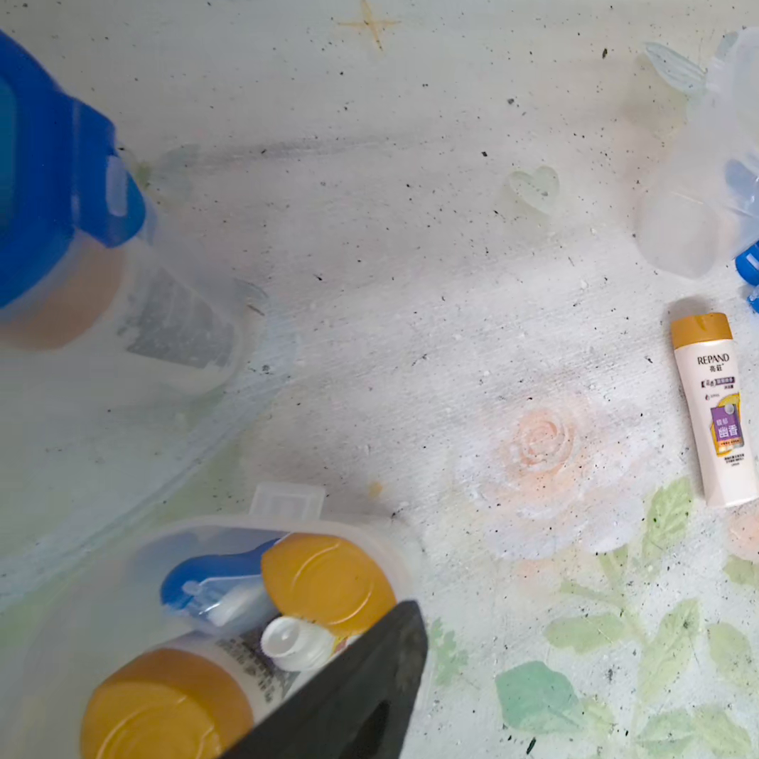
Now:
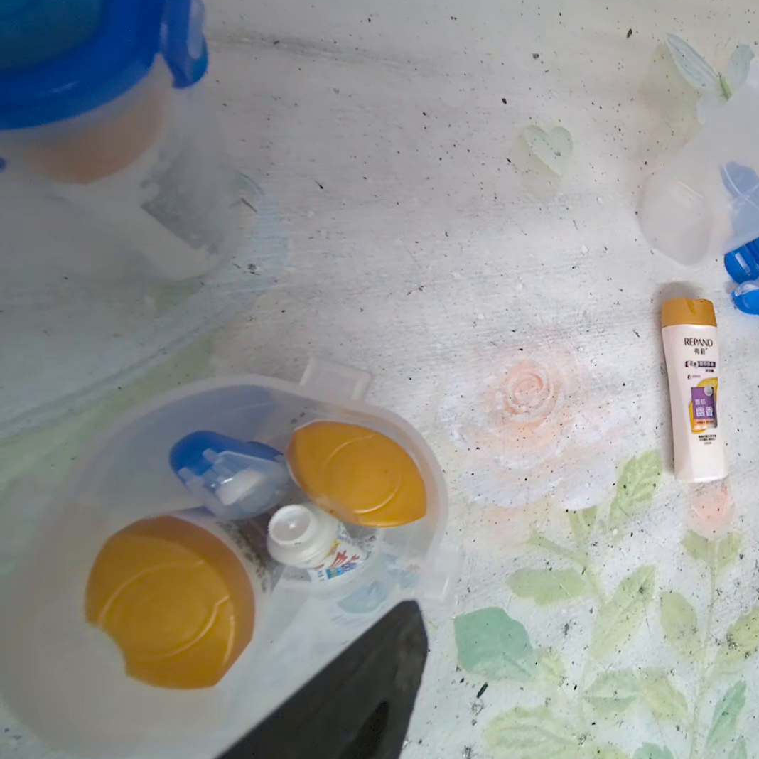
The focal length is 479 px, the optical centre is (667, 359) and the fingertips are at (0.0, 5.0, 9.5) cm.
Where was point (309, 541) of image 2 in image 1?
[305, 648]
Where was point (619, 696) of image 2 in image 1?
[674, 737]
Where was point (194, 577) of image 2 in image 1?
[178, 714]
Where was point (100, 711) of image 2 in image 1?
out of view
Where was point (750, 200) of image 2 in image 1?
[752, 196]
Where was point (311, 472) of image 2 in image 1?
[280, 592]
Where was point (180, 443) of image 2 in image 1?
[170, 574]
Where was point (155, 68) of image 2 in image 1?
[78, 237]
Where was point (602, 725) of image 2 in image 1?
out of view
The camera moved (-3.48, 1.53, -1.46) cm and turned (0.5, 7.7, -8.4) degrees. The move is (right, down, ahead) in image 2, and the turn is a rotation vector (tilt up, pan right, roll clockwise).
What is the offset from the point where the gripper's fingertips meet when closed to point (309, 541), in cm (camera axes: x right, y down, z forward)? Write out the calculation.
Match in image 1: (305, 648)
Lens distortion: small
With the camera's turn undone = (305, 648) rotated by (-0.5, -7.7, 8.4) degrees = (143, 623)
Shift in x = 143 - 309 = -166 px
Pixels from centre = 143 - 667 = -524 px
Depth = (focal length * move right - pixels from centre * move ahead) / shift = (479 * (-3.48) - (-524) * (-1.46)) / (-166) = (-1666.92 - 765.04) / (-166) = -2431.96 / (-166) = 14.7 cm
Right of the camera ≈ -11.0 cm
Down from the camera ≈ 5.3 cm
From the fingertips = (right, down, depth) - fingertips = (-11.0, 5.3, 14.7) - (0.0, 5.0, 9.5) = (-11.0, 0.3, 5.2) cm
Is that point where the fingertips would close? no
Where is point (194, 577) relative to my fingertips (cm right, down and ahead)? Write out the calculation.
Match in image 1: (178, 714)
Lens distortion: small
With the camera's turn undone = (178, 714) rotated by (-0.5, -7.7, 8.4) degrees = (-40, 691)
Shift in x = -40 - 194 = -234 px
Pixels from centre = -40 - 667 = -707 px
Depth = (focal length * move right - pixels from centre * move ahead) / shift = (479 * (-3.48) - (-707) * (-1.46)) / (-234) = (-1666.92 - 1032.22) / (-234) = -2699.14 / (-234) = 11.5 cm
Right of the camera ≈ -11.4 cm
Down from the camera ≈ 4.9 cm
From the fingertips = (right, down, depth) - fingertips = (-11.4, 4.9, 11.5) - (0.0, 5.0, 9.5) = (-11.4, -0.1, 2.0) cm
Is that point where the fingertips would close? no
